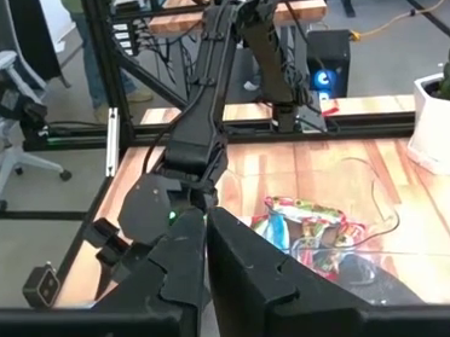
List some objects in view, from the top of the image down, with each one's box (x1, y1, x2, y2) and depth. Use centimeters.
1. black computer speaker: [306, 30, 351, 99], 208.3 cm
2. colorful snack wrapper: [265, 197, 346, 223], 63.2 cm

